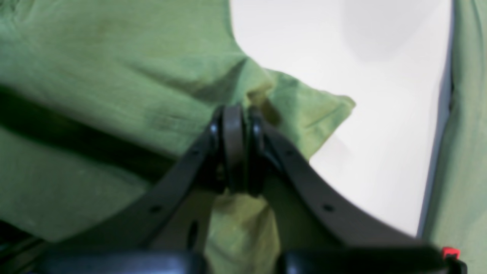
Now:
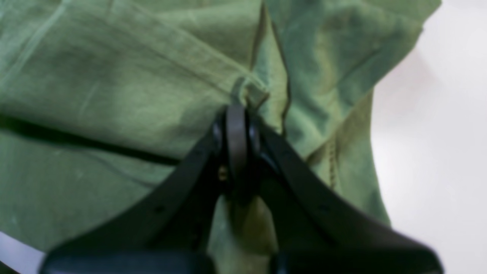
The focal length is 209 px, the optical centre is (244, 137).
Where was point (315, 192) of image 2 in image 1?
on the gripper
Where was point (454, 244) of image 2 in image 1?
hidden
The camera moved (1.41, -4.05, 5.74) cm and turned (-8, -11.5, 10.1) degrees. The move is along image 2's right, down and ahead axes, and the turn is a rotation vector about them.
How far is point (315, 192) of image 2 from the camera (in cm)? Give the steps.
In image 1: it moves with the camera, so can't triangulate
Depth ≈ 6.4 cm
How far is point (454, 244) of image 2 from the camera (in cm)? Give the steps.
In image 1: hidden, so can't triangulate
Depth ≈ 12.8 cm
